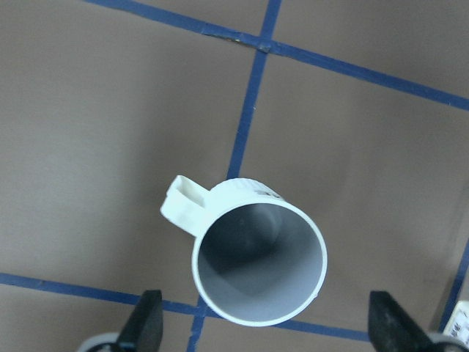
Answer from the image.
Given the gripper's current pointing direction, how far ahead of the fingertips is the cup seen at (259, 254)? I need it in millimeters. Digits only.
156
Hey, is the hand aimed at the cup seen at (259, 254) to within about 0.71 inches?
no
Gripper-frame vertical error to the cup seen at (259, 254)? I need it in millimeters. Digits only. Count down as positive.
32
